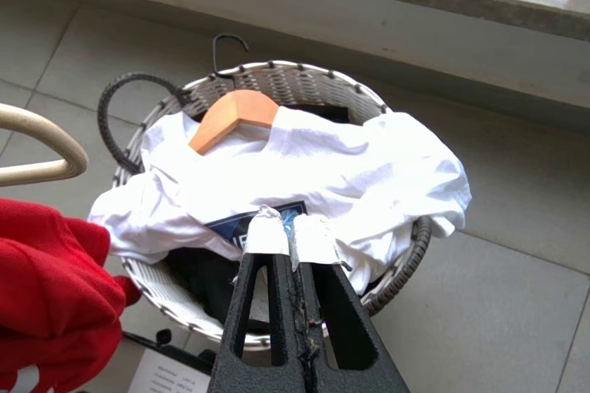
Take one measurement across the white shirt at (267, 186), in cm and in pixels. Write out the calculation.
Actual size ≈ 37.9 cm
Endpoints: (145, 168), (463, 215)
Apparent size = √((463 − 145)² + (215 − 168)²) = 321 px
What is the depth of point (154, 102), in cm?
99.8
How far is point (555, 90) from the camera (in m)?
0.72
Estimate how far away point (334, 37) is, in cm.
83.0
